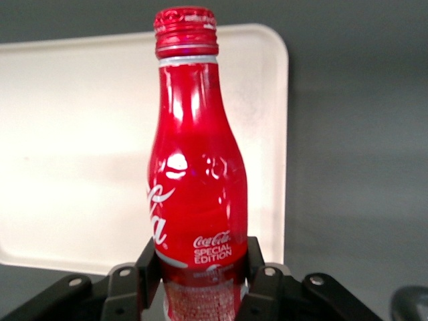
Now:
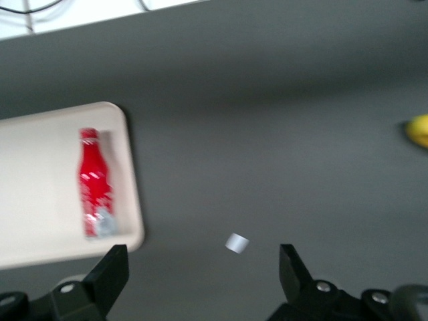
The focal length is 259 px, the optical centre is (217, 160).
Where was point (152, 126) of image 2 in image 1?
[341, 86]
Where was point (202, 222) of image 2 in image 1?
[402, 271]
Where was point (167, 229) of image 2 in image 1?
[334, 270]
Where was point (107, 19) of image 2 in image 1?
out of view
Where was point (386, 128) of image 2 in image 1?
out of view
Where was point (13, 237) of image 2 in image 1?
[81, 232]
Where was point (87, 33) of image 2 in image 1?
out of view
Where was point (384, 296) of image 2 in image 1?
on the gripper
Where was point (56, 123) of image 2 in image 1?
hidden
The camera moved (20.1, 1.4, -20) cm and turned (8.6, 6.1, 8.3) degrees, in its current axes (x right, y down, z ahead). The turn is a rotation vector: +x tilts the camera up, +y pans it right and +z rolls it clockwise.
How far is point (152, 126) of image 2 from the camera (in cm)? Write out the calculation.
Same point in image 1: (341, 86)
Lens distortion: small
Corrected for the turn = (341, 86) rotated by (-8.6, -6.1, -8.3) degrees = (297, 115)
Disparity in x = 297 - 152 = 145 px
Pixels from centre = 297 - 217 = 80 px
Depth = (focal length · move right - pixels from centre · move ahead) / disparity = (259 · 20.1 - 80 · (-20)) / 145 = (5205.9 - (-1600)) / 145 = 6805.9 / 145 = 46.9 cm
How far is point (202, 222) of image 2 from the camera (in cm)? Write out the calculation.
Same point in image 1: (402, 271)
Lens distortion: small
Corrected for the turn = (402, 271) rotated by (-8.6, -6.1, -8.3) degrees = (390, 283)
Disparity in x = 390 - 202 = 188 px
Pixels from centre = 390 - 217 = 173 px
Depth = (focal length · move right - pixels from centre · move ahead) / disparity = (259 · 20.1 - 173 · (-20)) / 188 = (5205.9 - (-3460)) / 188 = 8665.9 / 188 = 46.1 cm
